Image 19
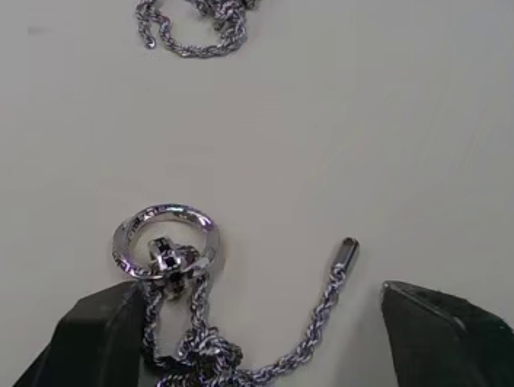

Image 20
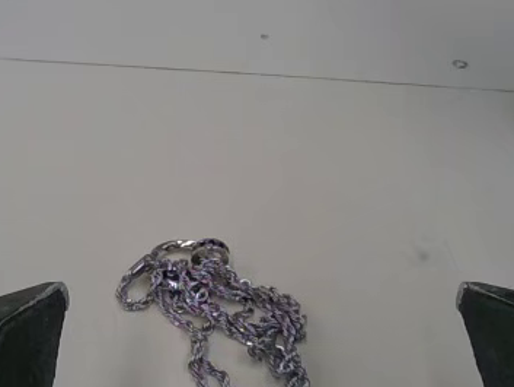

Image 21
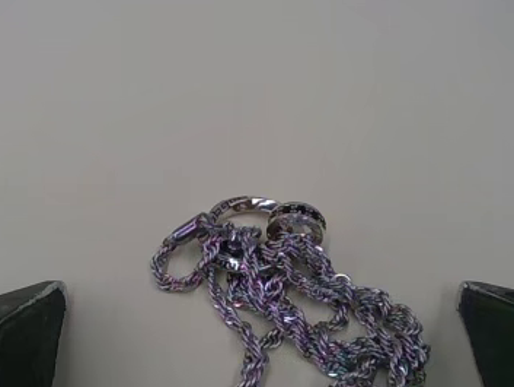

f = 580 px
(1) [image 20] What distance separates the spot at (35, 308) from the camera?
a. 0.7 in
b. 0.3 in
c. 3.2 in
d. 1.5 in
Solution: c. 3.2 in
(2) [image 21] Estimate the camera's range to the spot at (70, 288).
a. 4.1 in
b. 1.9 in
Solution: a. 4.1 in
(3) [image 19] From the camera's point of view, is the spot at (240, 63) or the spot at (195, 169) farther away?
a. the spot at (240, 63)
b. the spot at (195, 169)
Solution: a. the spot at (240, 63)
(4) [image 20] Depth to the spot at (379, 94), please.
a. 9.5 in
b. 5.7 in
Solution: a. 9.5 in
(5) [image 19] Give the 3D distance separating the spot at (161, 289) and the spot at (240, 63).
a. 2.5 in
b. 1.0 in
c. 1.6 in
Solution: a. 2.5 in
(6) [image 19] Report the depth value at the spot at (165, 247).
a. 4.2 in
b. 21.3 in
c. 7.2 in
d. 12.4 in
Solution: a. 4.2 in
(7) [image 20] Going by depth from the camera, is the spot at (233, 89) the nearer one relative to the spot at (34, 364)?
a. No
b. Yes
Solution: a. No
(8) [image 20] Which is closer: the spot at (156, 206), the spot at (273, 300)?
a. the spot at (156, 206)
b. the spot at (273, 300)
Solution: b. the spot at (273, 300)
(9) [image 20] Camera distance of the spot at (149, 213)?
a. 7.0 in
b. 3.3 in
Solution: a. 7.0 in
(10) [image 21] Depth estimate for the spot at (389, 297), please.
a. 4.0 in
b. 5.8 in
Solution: a. 4.0 in
